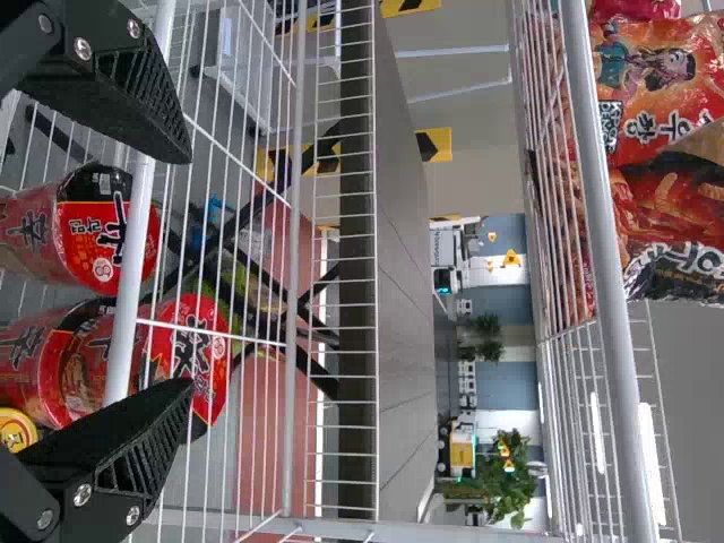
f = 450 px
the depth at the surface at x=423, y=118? Approximately 5.4 feet.
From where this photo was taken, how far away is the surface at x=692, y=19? Approximately 1.6 feet.
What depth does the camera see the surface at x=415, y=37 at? Approximately 5.7 feet.
